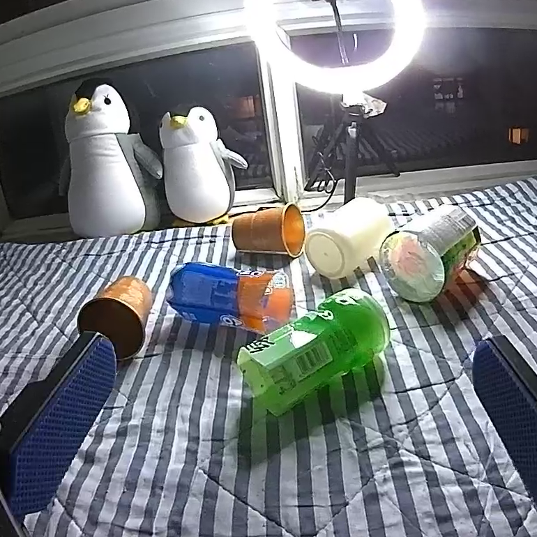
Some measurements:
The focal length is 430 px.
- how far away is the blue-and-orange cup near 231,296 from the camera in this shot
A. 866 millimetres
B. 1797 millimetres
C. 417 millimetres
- C
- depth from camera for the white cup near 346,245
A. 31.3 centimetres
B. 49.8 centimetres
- B
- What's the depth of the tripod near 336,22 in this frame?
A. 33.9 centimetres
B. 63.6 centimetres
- B
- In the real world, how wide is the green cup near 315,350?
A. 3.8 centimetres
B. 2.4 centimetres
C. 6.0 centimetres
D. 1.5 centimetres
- C
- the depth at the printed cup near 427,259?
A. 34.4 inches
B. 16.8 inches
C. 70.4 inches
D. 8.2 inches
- B
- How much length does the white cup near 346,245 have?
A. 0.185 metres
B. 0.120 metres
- B
